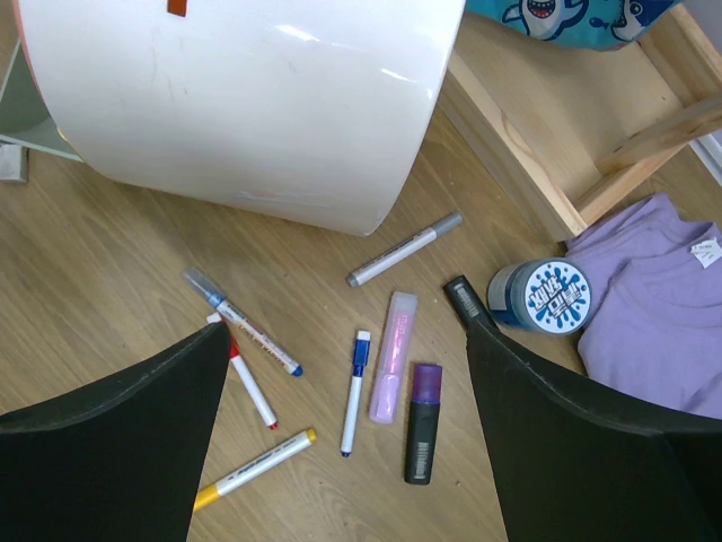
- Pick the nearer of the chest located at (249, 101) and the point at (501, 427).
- The point at (501, 427).
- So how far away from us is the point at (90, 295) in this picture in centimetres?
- 37.5 centimeters.
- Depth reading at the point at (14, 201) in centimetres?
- 37.1 centimeters.
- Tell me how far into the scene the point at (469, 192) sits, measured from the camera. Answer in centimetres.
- 43.0 centimeters.
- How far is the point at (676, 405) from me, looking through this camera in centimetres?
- 40.5 centimeters.
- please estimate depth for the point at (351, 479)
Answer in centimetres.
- 39.6 centimeters.
